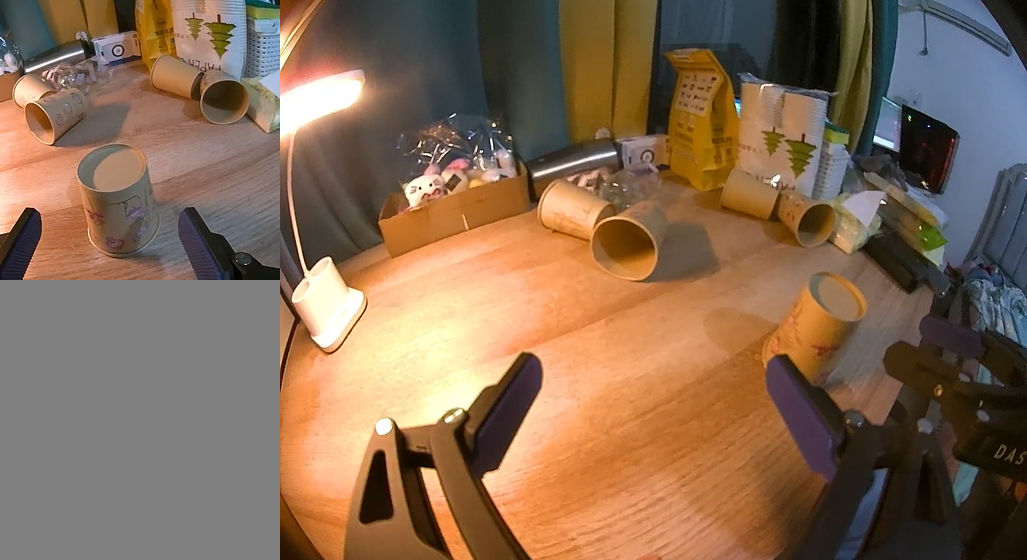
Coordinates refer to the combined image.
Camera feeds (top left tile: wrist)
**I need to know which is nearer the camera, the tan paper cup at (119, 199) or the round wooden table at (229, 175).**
The tan paper cup is closer to the camera.

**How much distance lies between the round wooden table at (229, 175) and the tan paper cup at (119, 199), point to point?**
Just about 6.3 inches.

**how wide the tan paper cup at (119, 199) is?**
About 2.2 inches.

